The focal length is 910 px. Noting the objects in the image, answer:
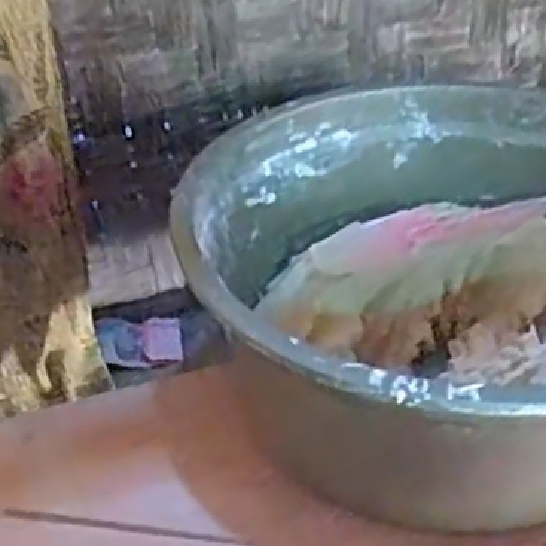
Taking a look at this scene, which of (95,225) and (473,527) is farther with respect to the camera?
(95,225)

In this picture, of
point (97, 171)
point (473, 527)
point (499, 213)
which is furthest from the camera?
point (97, 171)

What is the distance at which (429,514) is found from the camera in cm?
63.1

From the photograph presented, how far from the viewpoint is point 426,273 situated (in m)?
0.771

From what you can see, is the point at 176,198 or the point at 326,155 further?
the point at 326,155

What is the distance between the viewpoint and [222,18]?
85.0cm

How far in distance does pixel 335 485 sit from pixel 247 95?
408 mm

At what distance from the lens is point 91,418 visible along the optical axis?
2.439 ft

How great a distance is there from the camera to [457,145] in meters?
0.842

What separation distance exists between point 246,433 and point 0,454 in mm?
190

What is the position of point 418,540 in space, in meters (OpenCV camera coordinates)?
(0.104, 0.191, 0.631)

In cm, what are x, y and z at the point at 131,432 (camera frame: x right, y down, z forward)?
(-11.3, 12.8, 73.0)

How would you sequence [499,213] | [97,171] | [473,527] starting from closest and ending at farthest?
[473,527] < [499,213] < [97,171]

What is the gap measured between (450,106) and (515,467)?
0.361 metres

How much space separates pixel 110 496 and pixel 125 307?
1.047ft

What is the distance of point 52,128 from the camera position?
78.3cm

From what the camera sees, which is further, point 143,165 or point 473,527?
point 143,165

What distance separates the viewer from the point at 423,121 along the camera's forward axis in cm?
83.9

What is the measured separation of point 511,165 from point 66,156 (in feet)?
1.297

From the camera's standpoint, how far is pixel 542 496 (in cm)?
61.9

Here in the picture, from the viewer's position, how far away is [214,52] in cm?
86.3

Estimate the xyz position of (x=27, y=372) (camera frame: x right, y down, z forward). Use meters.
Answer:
(-0.228, 0.094, 0.862)
